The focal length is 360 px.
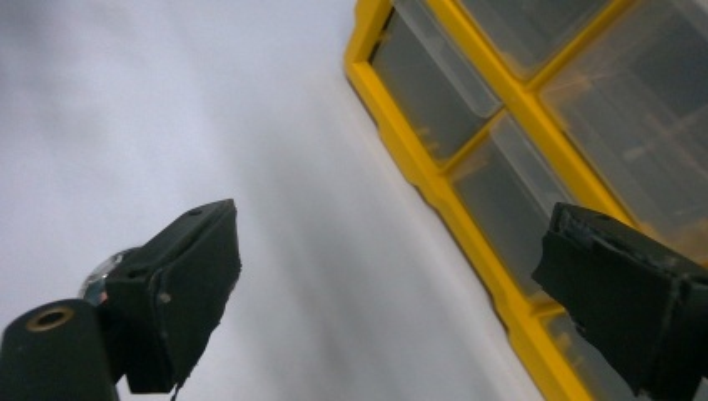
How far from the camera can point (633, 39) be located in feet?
0.525

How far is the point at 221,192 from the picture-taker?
0.248 meters

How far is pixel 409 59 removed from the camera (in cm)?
27.2

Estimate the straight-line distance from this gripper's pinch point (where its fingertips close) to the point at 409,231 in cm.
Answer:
17.6

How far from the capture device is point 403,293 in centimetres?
25.9

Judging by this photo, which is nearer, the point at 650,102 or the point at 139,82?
the point at 650,102

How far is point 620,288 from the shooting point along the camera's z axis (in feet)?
0.230

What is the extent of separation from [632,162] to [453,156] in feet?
0.361

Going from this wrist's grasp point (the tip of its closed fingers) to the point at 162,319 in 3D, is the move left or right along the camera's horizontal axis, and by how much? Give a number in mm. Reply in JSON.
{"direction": "left", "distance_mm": 43}

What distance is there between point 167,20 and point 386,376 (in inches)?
12.64

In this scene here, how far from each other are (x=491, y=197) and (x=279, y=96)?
185 millimetres

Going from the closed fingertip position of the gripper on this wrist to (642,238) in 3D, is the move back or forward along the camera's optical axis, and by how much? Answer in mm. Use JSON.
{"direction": "back", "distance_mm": 39}

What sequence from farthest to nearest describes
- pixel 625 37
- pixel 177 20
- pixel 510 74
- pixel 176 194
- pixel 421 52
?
1. pixel 177 20
2. pixel 421 52
3. pixel 176 194
4. pixel 510 74
5. pixel 625 37

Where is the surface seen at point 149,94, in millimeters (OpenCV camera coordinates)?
(-148, -78, 263)

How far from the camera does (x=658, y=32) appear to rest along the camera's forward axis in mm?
152

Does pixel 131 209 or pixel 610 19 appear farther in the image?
pixel 131 209

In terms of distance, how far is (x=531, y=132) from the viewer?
0.675 feet

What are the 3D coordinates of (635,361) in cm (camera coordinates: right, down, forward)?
(5.3, 3.0, 6.8)

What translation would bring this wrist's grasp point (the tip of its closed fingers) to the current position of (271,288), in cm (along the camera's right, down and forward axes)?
(-6.1, 4.7, 11.9)

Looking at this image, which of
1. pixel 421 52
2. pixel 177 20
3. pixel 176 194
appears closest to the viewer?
pixel 176 194

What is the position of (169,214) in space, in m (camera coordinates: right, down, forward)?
(-0.117, 0.009, 0.230)

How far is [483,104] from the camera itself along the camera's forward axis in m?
0.222

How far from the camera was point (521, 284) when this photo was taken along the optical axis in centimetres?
25.6

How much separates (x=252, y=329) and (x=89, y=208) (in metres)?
0.123

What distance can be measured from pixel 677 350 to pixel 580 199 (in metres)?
0.151

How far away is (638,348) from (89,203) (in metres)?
0.262

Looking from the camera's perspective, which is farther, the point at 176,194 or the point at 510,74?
the point at 176,194
